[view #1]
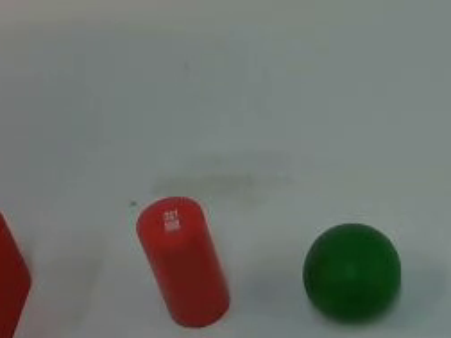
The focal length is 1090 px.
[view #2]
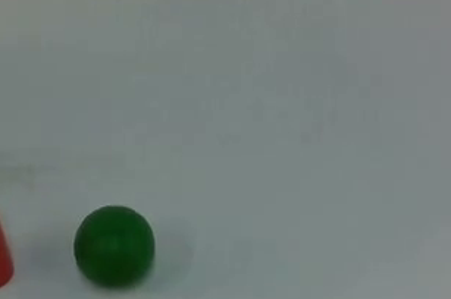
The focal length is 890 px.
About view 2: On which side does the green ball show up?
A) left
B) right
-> A) left
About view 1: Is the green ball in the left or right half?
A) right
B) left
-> A) right
